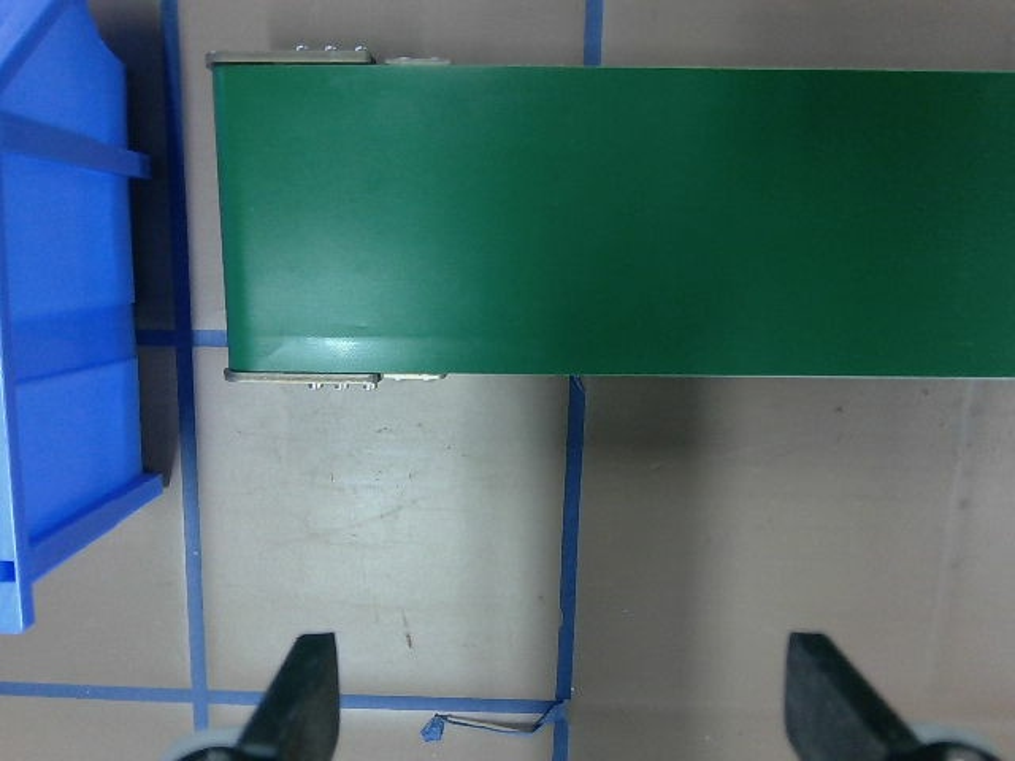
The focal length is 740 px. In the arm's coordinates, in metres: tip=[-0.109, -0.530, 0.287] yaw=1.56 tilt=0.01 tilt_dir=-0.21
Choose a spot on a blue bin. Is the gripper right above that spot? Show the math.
Blue bin: pixel (72, 479)
Spot straight below the gripper: (536, 418)
Error right in the picture ≈ -0.242 m
Error up in the picture ≈ -0.014 m
Picture right, in the arm's axes = (cos(yaw), sin(yaw)) = (cos(1.56), sin(1.56)) = (0.011, 1.000)
Picture up, in the arm's axes = (-sin(yaw), cos(yaw)) = (-1.000, 0.011)
Move = error right × picture right + error up × picture up = -0.242 × (0.011, 1.000) + (-0.014) × (-1.000, 0.011) = (0.011, -0.242) m
New position = tip + move = (-0.109, -0.530) + (0.011, -0.242) = (-0.098, -0.772) m
Length of the move = √(0.011² + (-0.242)²) = 0.242 m
Lined up (within 0.02 m)? 0.242 ≥ 0.02, so no
